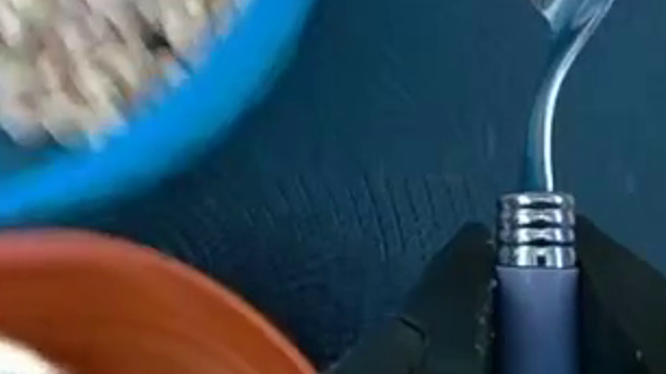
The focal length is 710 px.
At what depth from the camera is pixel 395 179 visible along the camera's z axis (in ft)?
0.651

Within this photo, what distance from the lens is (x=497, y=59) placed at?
19.6cm

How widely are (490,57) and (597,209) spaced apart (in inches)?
2.07

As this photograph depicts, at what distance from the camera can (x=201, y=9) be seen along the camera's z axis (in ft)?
0.697

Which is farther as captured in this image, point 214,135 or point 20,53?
point 20,53

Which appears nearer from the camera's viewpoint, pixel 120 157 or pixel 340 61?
pixel 120 157

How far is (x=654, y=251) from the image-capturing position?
0.174 meters

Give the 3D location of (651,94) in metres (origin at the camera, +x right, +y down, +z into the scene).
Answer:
(0.087, -0.025, 0.181)

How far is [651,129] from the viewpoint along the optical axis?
7.07 inches

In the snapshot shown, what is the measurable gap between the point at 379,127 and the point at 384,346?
139mm

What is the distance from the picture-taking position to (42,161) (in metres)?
0.223

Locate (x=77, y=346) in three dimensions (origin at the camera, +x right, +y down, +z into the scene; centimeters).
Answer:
(-6.7, 4.2, 20.2)

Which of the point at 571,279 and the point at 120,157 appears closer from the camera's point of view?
the point at 571,279

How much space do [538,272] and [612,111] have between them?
0.115m

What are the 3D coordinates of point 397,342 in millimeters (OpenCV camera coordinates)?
(6, 15, 68)

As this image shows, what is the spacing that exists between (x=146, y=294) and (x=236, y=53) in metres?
0.070

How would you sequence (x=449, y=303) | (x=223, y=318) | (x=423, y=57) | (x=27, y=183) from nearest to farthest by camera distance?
1. (x=449, y=303)
2. (x=27, y=183)
3. (x=223, y=318)
4. (x=423, y=57)

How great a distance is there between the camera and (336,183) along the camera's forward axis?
20.4 centimetres

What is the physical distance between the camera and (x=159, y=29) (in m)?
0.217

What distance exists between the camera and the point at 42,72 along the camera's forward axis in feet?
0.712

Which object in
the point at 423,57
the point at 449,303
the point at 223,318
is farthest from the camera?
the point at 423,57

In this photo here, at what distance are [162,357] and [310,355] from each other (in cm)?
3.9

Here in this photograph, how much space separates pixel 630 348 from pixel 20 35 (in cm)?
20.1
